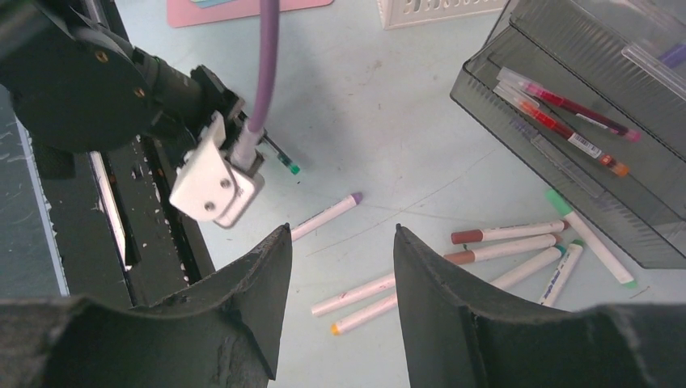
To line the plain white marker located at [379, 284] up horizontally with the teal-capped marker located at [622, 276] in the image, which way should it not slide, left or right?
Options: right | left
left
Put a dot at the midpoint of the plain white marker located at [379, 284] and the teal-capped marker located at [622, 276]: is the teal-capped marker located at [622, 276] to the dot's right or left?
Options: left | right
right
